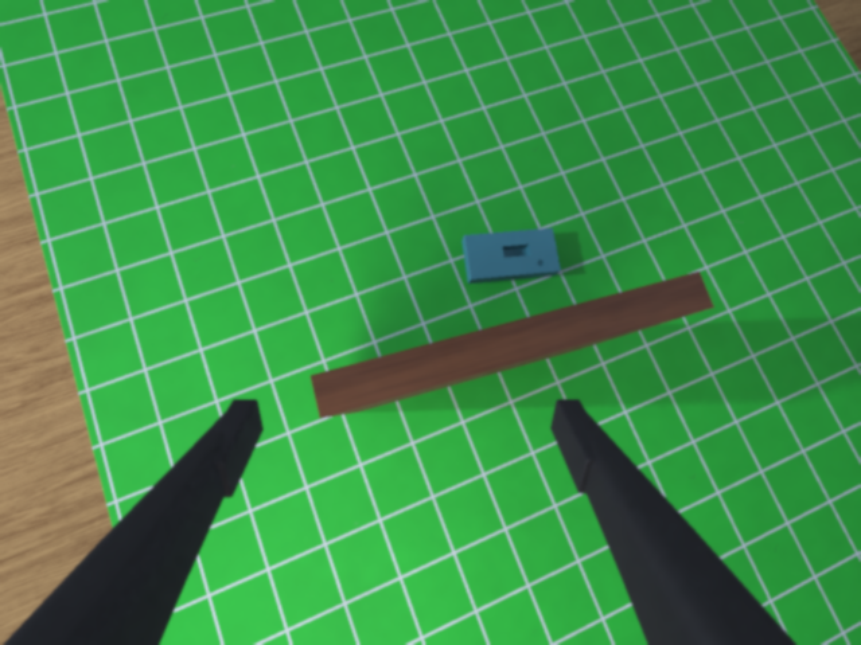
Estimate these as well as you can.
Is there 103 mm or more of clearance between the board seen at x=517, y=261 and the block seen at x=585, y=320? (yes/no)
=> no
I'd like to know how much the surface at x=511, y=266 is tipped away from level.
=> 0°
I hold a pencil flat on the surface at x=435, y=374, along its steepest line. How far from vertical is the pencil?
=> 90°
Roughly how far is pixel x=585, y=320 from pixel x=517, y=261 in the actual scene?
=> 175 mm
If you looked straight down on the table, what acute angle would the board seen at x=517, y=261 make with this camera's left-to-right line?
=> 7°
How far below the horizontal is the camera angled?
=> 78°
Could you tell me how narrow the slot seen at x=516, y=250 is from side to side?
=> 11 mm
